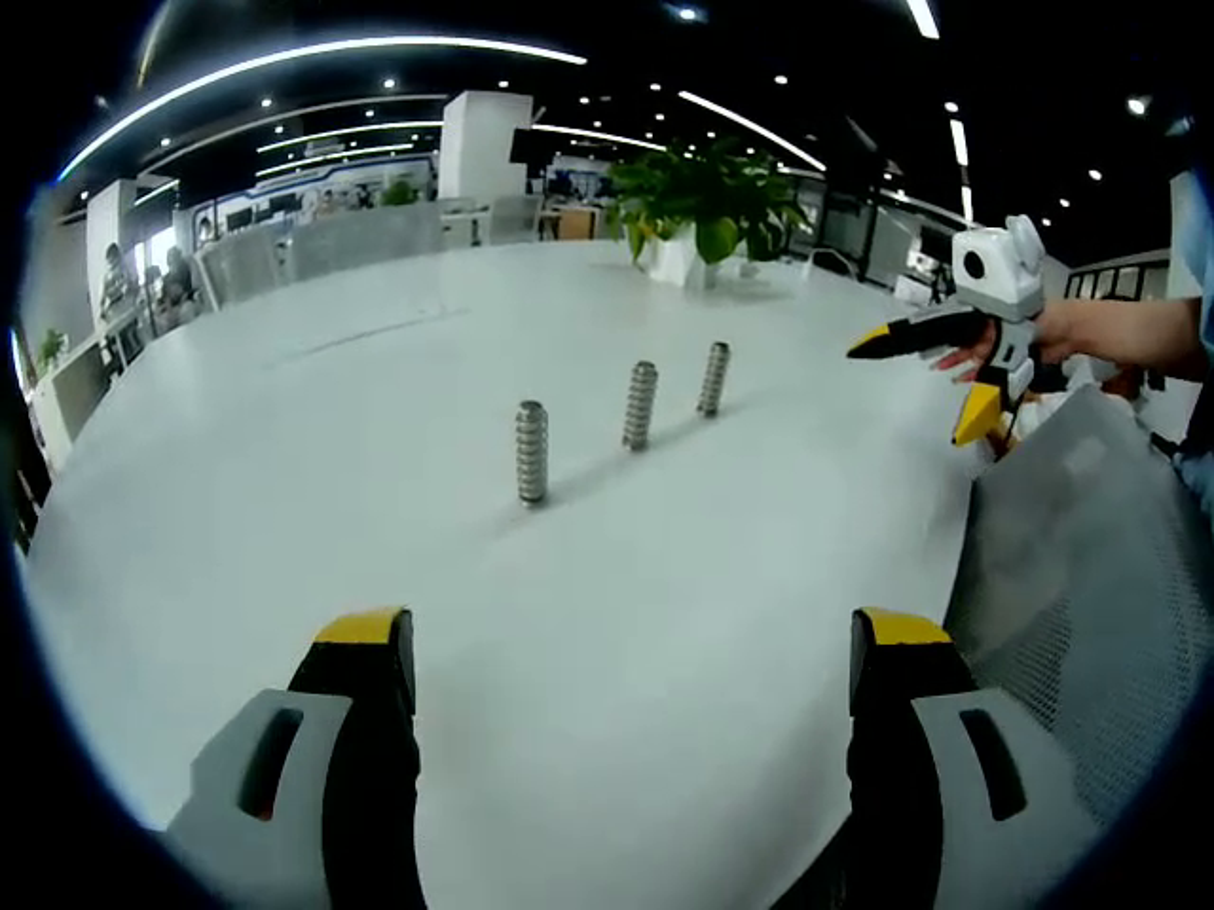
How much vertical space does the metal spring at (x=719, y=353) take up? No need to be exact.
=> Around 0.05 metres
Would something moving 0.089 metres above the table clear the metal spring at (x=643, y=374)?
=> Yes
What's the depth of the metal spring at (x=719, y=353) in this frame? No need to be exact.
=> Around 0.28 metres
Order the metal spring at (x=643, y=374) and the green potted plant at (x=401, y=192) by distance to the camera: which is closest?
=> The metal spring
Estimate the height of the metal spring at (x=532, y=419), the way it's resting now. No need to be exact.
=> Around 0.06 metres
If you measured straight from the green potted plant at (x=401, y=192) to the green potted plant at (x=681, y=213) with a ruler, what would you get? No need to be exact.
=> Around 3.04 metres
